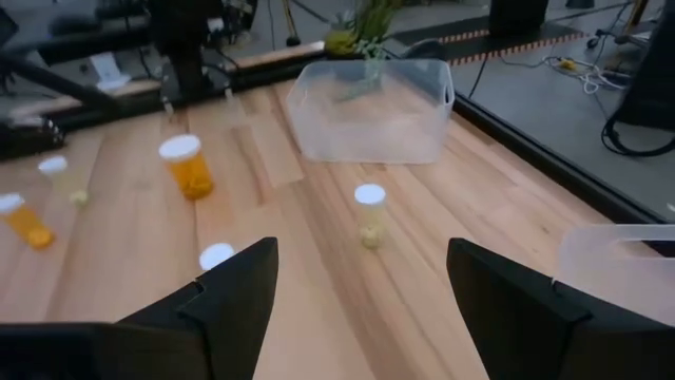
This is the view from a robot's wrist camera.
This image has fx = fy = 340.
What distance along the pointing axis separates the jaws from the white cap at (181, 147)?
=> Approximately 27.7 centimeters
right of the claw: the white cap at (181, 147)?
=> No
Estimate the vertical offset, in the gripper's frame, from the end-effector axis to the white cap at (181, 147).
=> Down: 3.2 centimeters
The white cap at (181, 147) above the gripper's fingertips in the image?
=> Yes
